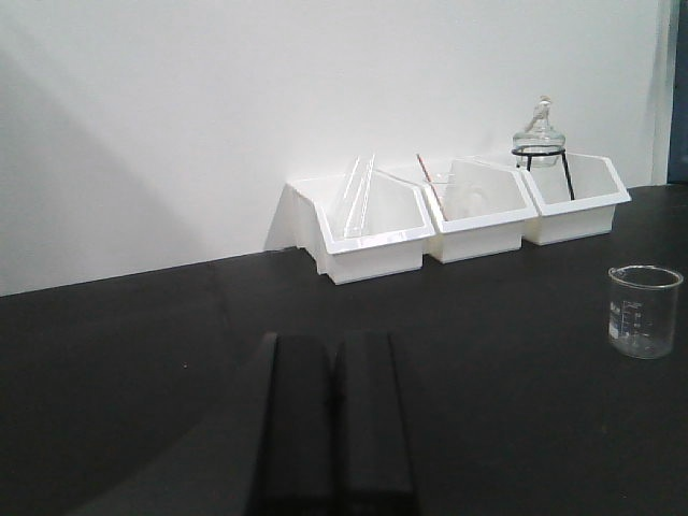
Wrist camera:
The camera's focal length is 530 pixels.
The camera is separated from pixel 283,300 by 0.676 m.
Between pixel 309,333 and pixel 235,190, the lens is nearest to pixel 309,333.
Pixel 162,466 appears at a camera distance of 0.073 m.
